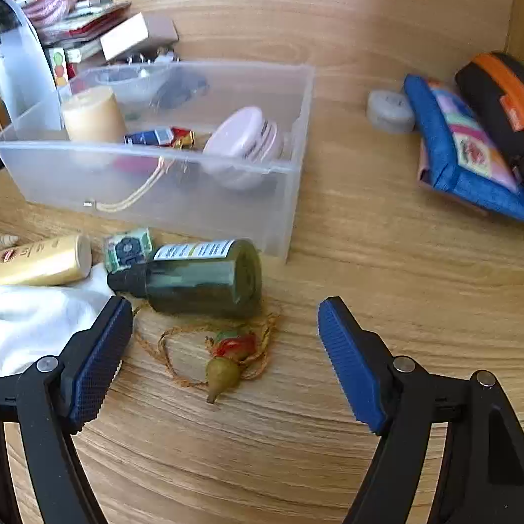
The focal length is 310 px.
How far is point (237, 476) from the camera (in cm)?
11.2
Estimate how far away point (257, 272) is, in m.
0.161
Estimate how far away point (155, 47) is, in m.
0.339
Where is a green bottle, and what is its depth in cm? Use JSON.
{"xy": [216, 279], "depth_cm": 14.1}
